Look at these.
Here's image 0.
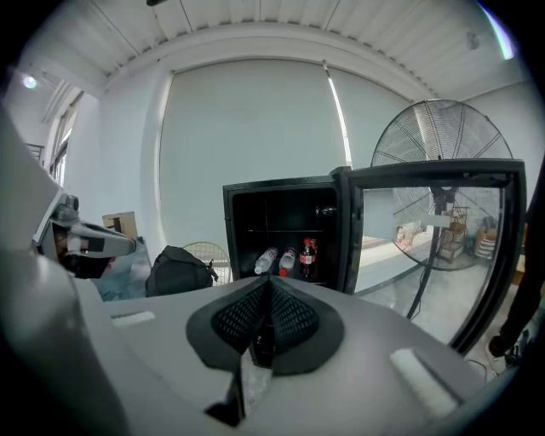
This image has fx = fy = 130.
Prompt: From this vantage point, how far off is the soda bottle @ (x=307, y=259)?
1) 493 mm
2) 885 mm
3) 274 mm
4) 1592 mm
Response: 1

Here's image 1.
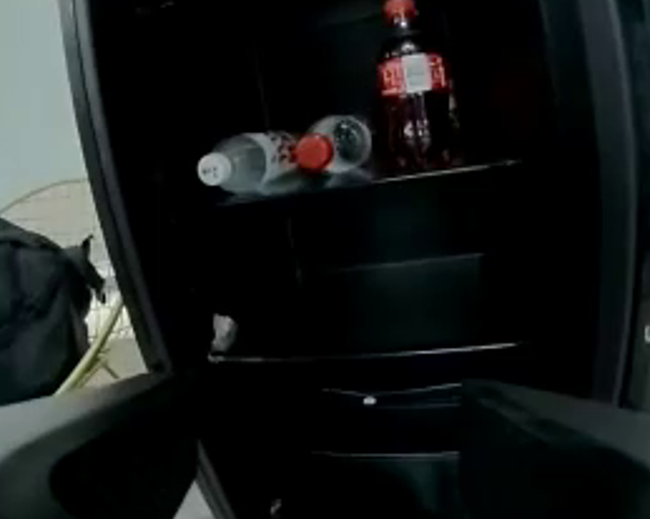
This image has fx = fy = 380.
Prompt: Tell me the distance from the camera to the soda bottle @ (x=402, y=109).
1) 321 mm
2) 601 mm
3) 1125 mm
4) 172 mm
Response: 1

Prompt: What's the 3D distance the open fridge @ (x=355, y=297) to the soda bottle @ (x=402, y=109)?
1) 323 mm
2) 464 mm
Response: 1

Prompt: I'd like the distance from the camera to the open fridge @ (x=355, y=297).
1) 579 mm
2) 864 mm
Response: 1

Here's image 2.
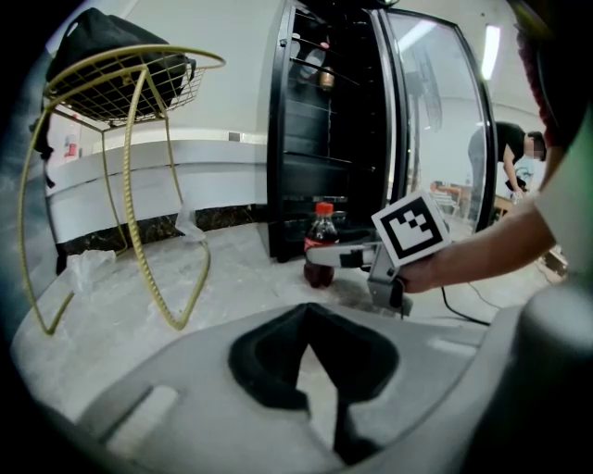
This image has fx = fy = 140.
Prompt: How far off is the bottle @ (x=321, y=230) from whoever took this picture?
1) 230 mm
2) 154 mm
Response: 1

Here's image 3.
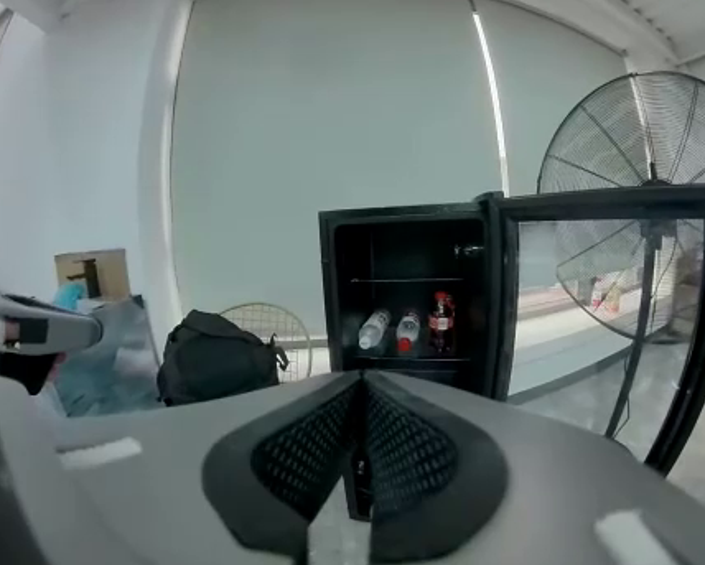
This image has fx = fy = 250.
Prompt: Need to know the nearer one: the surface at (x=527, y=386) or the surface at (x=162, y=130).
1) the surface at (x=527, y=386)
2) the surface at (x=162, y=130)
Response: 2

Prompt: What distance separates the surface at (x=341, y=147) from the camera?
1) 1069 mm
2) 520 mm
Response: 1

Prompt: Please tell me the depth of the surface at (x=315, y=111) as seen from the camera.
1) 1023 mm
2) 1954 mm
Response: 1

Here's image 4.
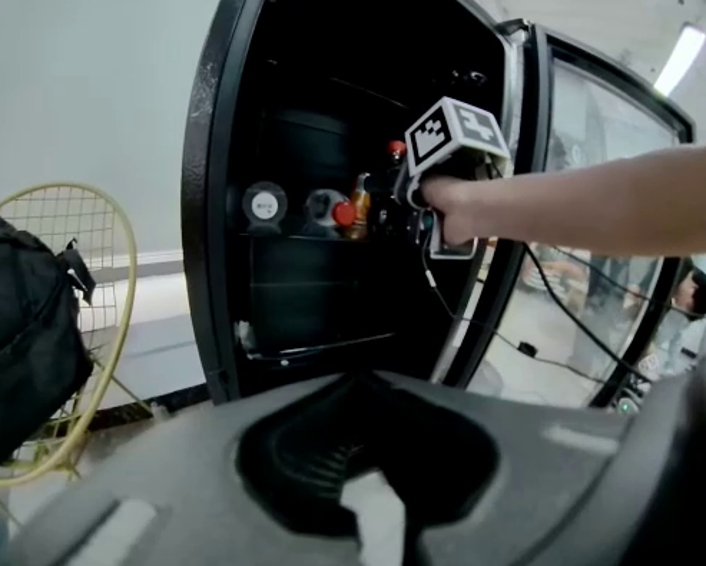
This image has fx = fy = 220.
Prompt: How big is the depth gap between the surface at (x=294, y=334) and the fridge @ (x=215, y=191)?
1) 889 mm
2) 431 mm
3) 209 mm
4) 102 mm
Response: 2

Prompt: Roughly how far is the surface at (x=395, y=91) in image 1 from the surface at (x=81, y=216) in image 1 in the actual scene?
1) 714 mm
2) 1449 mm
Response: 1

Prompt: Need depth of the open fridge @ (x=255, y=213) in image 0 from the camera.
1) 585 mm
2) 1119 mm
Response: 1

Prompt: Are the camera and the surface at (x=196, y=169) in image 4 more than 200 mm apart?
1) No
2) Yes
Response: 1

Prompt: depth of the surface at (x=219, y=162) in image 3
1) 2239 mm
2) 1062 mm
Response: 2

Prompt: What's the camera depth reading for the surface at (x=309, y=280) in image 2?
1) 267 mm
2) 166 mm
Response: 1

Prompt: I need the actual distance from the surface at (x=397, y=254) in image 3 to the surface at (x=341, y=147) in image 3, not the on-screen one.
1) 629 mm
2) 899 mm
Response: 1

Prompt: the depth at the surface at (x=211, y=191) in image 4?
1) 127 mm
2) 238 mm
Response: 1

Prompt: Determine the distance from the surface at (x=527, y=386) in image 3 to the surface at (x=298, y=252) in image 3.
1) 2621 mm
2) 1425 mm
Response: 2

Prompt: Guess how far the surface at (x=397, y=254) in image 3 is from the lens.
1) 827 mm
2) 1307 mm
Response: 1

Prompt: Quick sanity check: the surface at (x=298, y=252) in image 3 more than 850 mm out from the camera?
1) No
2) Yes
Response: 2

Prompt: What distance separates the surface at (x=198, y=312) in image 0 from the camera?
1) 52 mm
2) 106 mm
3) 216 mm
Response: 1

